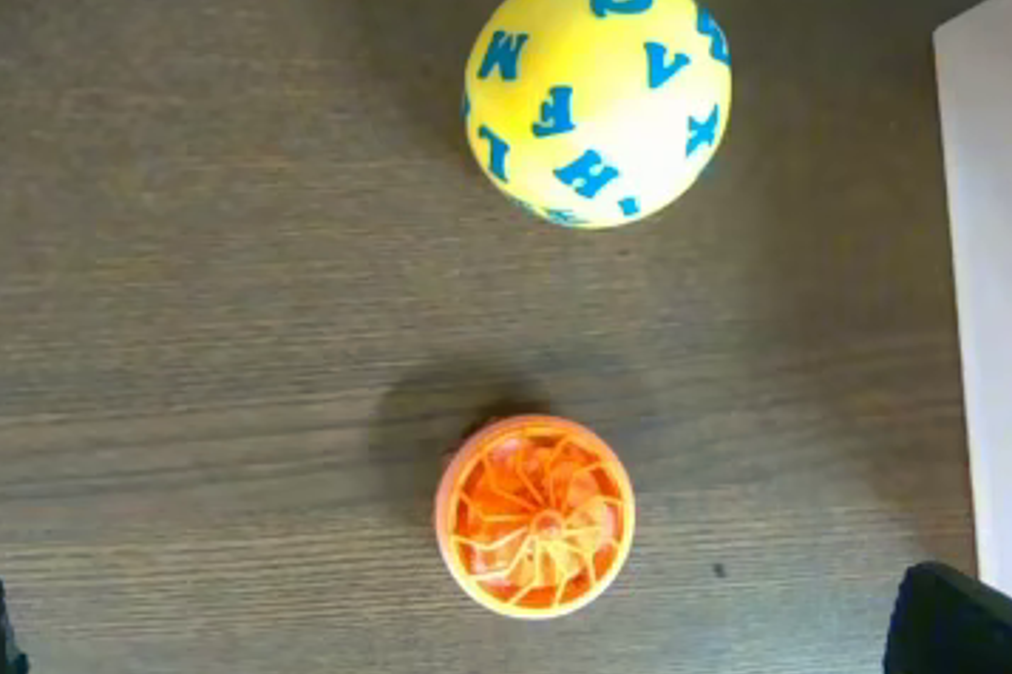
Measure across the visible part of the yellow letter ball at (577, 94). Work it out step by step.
True span ~ 6.2 cm
Endpoints: (466, 94), (729, 94)
Apparent span = 729 - 466 = 263 px
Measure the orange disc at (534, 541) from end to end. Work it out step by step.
True span ~ 5.1 cm
Endpoints: (534, 417), (534, 618)
Apparent span = 618 - 417 = 201 px
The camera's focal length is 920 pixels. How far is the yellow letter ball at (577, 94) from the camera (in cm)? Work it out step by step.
Distance = focal length * true span / apparent span = 920 * 6.2 / 263 = 21.7 cm
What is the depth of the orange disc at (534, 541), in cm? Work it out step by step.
Distance = focal length * true span / apparent span = 920 * 5.1 / 201 = 23.3 cm
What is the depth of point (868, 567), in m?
0.271
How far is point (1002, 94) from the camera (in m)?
0.256
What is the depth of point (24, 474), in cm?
24.5
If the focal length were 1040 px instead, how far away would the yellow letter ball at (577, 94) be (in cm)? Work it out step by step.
Distance = focal length * true span / apparent span = 1040 * 6.2 / 263 = 24.5 cm
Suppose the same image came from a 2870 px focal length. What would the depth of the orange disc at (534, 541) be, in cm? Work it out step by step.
Distance = focal length * true span / apparent span = 2870 * 5.1 / 201 = 72.8 cm
